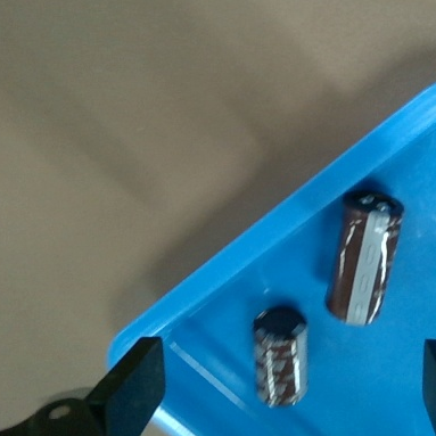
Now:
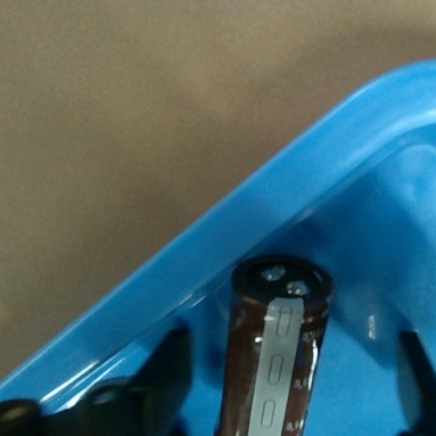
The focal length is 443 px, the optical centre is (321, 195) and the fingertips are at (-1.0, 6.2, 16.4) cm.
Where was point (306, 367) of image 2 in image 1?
[388, 255]
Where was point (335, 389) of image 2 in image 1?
[399, 283]
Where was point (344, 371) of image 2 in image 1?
[405, 270]
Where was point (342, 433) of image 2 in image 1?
[402, 313]
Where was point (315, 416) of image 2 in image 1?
[387, 298]
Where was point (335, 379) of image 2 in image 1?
[399, 275]
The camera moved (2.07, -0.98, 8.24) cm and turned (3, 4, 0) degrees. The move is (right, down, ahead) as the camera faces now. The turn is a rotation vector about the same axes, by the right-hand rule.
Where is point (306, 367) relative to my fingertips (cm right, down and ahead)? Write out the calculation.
In image 1: (388, 255)
Lens distortion: small
Without the rotation = (388, 255) rotated by (-3, -4, 0) degrees = (357, 278)
Shift in y = 278 - 367 = -89 px
Pixels from centre = 278 - 195 = 83 px
Depth = (focal length * move down - pixels from centre * move ahead) / shift = (443 * (-0.98) - 83 * 8.24) / (-89) = (-434.14 - 683.92) / (-89) = -1118.06 / (-89) = 12.6 cm
Right of the camera = (x - centre x) * depth / focal length = (306 - 321) * 12.6 / 443 = -0.4 cm
Down from the camera = (y - centre y) * depth / focal length = (367 - 195) * 12.6 / 443 = 4.9 cm
From the fingertips = (right, down, depth) - fingertips = (-0.4, 4.9, 12.6) - (-1.0, 6.2, 16.4) = (0.6, -1.3, -3.8) cm
Would closing now pinch that exact spot? maybe
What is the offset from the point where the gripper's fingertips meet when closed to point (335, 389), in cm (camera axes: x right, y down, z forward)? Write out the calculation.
In image 1: (399, 283)
Lens distortion: small
Without the rotation = (399, 283) rotated by (-3, -4, 0) degrees = (368, 306)
Shift in y = 306 - 389 = -83 px
Pixels from centre = 306 - 195 = 111 px
Depth = (focal length * move down - pixels from centre * move ahead) / shift = (443 * (-0.98) - 111 * 8.24) / (-83) = (-434.14 - 914.64) / (-83) = -1348.78 / (-83) = 16.3 cm
Right of the camera = (x - centre x) * depth / focal length = (335 - 321) * 16.3 / 443 = 0.5 cm
Down from the camera = (y - centre y) * depth / focal length = (389 - 195) * 16.3 / 443 = 7.1 cm
From the fingertips = (right, down, depth) - fingertips = (0.5, 7.1, 16.3) - (-1.0, 6.2, 16.4) = (1.5, 0.9, -0.1) cm
Would closing now pinch that exact spot? yes
